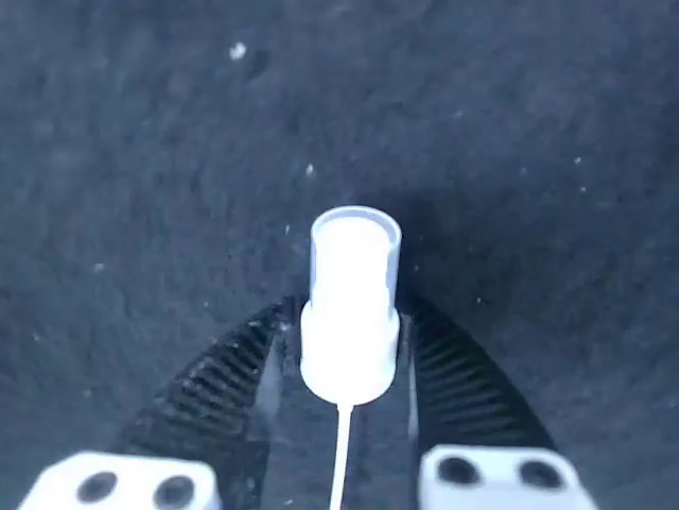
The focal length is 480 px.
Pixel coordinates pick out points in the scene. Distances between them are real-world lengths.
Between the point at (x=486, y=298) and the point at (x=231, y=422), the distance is 5.9 cm.
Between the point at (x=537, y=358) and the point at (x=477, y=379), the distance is 2.6 cm.
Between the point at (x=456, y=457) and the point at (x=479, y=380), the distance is 2.1 cm.
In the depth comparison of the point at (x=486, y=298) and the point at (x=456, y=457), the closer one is the point at (x=456, y=457).
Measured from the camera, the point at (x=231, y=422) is 9.1 cm away.
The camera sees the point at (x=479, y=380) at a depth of 9.7 cm.
